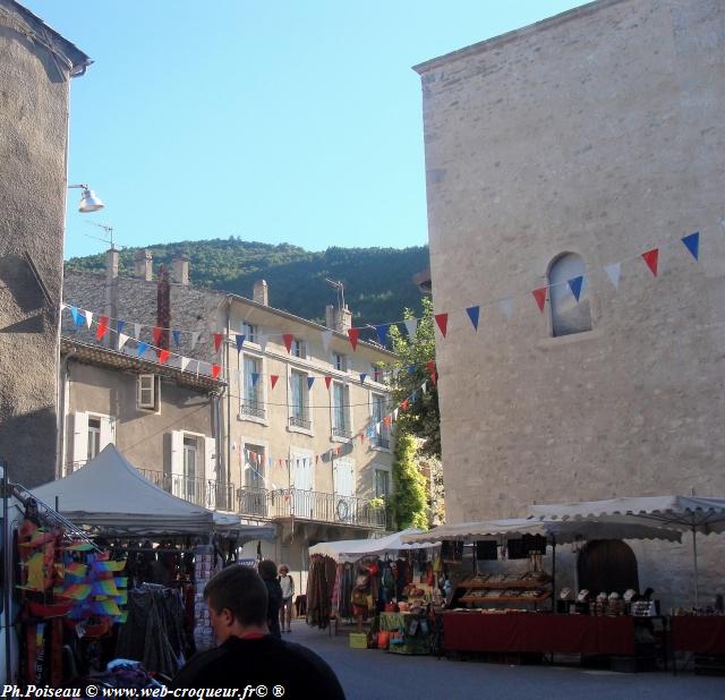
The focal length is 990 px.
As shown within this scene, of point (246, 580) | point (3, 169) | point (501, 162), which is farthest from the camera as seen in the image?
point (501, 162)

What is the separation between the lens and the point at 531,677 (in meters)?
10.7

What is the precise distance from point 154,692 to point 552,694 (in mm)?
5378

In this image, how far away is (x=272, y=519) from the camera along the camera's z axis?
25.8 meters

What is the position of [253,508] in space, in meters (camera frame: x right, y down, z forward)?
(-2.74, 3.96, 24.94)

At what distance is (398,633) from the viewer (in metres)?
14.1

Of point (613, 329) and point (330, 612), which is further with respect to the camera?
point (330, 612)

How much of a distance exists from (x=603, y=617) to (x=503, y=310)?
20.5 ft

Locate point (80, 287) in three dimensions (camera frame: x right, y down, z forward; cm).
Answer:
(-757, -169, 2673)

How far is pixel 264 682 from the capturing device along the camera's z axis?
104 inches

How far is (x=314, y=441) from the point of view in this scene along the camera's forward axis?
28031 millimetres

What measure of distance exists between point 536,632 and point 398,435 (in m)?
16.9

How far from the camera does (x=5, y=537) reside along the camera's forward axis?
641 cm

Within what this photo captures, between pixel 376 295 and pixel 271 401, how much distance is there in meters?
27.0

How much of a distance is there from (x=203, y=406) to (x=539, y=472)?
416 inches

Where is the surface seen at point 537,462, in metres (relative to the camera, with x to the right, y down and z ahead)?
(2.76, 1.78, 15.71)

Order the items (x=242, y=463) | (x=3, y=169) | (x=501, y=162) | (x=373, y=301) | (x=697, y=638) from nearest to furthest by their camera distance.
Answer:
(x=697, y=638) < (x=3, y=169) < (x=501, y=162) < (x=242, y=463) < (x=373, y=301)

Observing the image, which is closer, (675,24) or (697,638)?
(697,638)

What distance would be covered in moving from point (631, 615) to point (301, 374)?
56.7 feet

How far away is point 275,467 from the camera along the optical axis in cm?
2634

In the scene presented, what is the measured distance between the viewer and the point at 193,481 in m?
23.2

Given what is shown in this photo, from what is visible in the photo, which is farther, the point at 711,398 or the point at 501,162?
the point at 501,162

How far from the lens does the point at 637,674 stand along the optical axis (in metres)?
11.0
